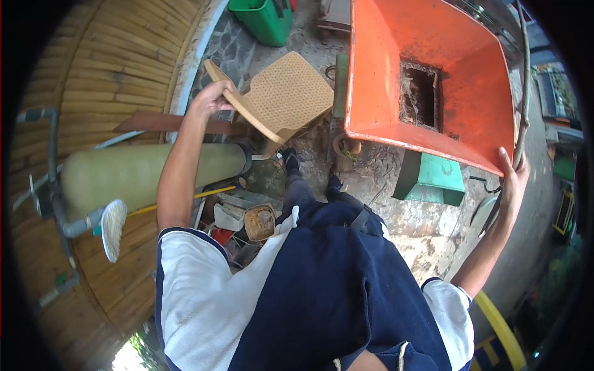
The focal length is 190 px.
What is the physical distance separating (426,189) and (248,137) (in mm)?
1347

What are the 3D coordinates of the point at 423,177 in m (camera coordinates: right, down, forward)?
(0.364, -0.040, 0.472)

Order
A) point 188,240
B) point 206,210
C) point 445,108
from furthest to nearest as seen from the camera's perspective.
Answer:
point 206,210
point 445,108
point 188,240

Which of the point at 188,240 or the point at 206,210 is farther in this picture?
the point at 206,210

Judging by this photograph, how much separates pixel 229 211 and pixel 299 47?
142.4 centimetres

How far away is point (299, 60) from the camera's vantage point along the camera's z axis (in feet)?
2.67

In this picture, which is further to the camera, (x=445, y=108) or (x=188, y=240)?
(x=445, y=108)

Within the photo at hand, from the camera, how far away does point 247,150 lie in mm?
1464

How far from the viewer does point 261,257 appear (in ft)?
1.31

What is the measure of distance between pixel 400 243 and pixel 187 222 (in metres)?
1.67

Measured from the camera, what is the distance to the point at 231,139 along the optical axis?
4.990 ft

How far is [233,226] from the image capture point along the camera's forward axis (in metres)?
1.25

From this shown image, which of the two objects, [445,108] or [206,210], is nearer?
[445,108]

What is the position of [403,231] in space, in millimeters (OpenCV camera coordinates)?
(918, 363, 1477)

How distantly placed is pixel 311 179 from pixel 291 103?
719 mm

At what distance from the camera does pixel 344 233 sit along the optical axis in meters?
0.36

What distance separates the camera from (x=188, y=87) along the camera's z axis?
0.75 meters

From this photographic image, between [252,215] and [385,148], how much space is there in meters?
1.11

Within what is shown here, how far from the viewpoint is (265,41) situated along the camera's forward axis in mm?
1162

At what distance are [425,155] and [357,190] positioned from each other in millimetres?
984

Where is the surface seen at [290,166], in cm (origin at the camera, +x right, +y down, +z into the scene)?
(-7.0, -17.7, 138.2)

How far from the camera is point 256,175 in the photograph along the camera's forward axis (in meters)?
1.52

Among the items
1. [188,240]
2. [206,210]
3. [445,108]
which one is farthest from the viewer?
[206,210]
